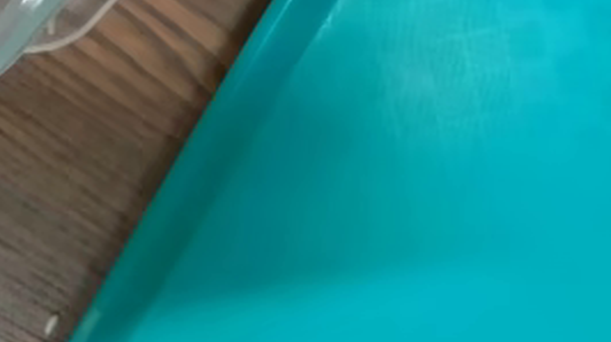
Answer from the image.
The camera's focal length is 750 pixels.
Give me the range from the camera to pixel <517, 157>. Answer in a sentence.
From the viewpoint of this photo, pixel <517, 157> is 9.0 in away.
If I'm looking through this camera, how far away is pixel <453, 134>? Answer in a sentence.
The z-distance from the camera to pixel <453, 134> is 8.8 in.
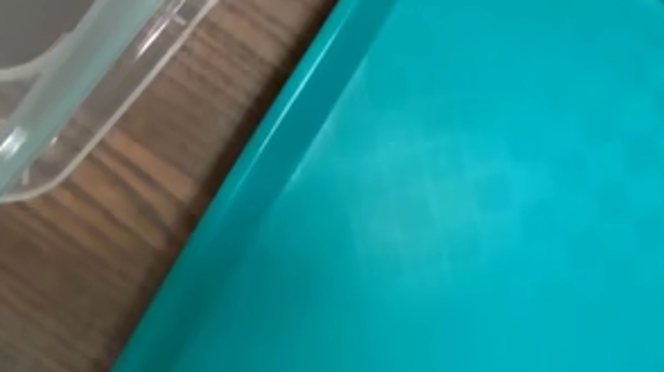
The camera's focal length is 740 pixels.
Give me the range from the camera to pixel <123, 246>. Answer in a sentence.
From the viewpoint of this photo, pixel <123, 246> is 8.3 in away.
If I'm looking through this camera, how far away is pixel <249, 271>? Answer in a sentence.
The z-distance from the camera to pixel <249, 271> is 8.5 in.
